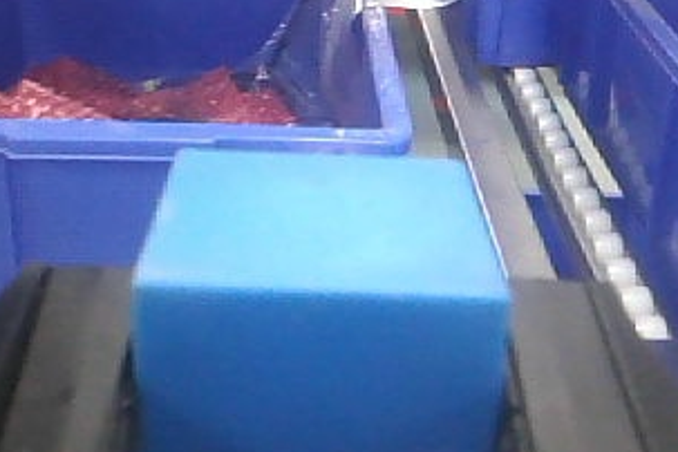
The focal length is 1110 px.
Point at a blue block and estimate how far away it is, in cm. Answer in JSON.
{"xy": [323, 399], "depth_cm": 10.0}
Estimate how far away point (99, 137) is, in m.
0.627
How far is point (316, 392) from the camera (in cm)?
10.0
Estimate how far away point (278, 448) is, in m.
0.103
